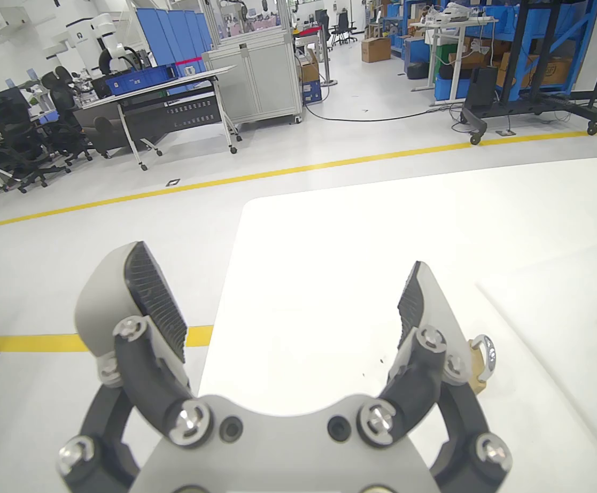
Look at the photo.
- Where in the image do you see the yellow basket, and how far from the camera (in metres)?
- The camera can't see the yellow basket from here.
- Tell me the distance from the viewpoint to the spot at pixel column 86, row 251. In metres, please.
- It's about 1.80 meters away.
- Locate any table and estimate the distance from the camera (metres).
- column 333, row 248, 0.41 meters
